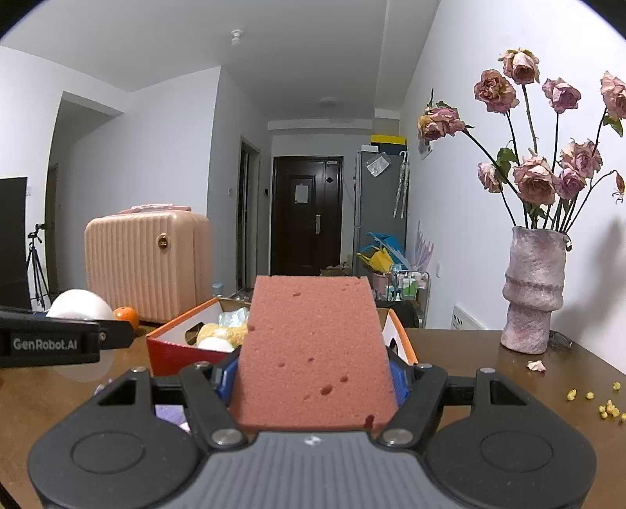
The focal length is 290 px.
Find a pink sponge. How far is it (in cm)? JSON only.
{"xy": [313, 349], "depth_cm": 12.3}
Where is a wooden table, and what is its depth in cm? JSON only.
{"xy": [470, 352], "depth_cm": 47.4}
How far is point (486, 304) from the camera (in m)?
1.078
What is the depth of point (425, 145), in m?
2.025
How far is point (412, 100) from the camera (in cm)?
237.7
